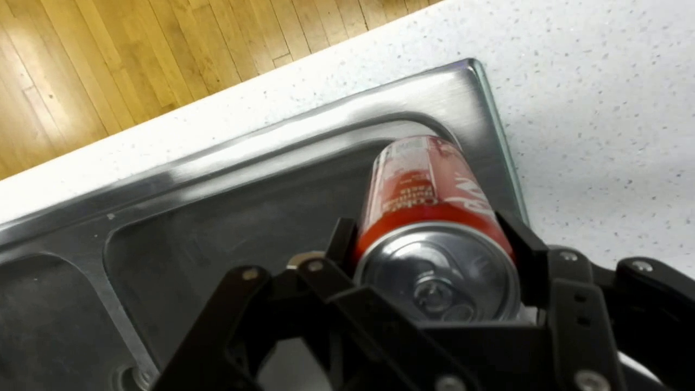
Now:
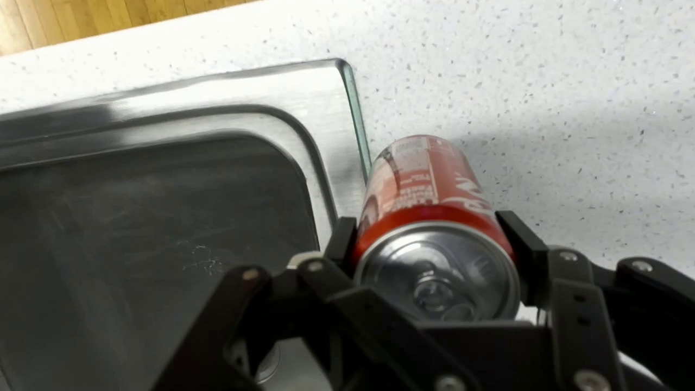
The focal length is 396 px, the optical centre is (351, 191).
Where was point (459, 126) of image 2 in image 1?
[590, 97]
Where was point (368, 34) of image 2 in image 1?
[495, 31]
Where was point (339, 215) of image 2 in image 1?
hidden
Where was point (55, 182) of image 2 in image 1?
[184, 222]
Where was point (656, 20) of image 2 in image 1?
out of view
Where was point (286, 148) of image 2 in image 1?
hidden
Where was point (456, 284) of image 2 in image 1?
moved
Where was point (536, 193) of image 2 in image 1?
[674, 146]
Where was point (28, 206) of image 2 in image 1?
[166, 246]
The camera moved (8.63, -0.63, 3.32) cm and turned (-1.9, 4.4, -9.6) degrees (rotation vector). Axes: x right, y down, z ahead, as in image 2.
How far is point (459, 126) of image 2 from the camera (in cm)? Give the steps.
In image 1: (590, 97)
Lens distortion: small
Corrected for the turn = (590, 97) rotated by (1.9, -4.4, 9.6) degrees = (564, 125)
Shift in x = 564 - 459 = 105 px
Pixels from centre = 564 - 351 = 213 px
Depth = (focal length * move right - pixels from centre * move ahead) / shift = (396 * 8.63 - 213 * 3.32) / 105 = (3417.48 - 707.16) / 105 = 2710.32 / 105 = 25.8 cm
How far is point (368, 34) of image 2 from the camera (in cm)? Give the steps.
In image 1: (495, 31)
Lens distortion: small
Corrected for the turn = (495, 31) rotated by (1.9, -4.4, 9.6) degrees = (488, 44)
Shift in x = 488 - 368 = 120 px
Pixels from centre = 488 - 351 = 137 px
Depth = (focal length * move right - pixels from centre * move ahead) / shift = (396 * 8.63 - 137 * 3.32) / 120 = (3417.48 - 454.84) / 120 = 2962.64 / 120 = 24.7 cm
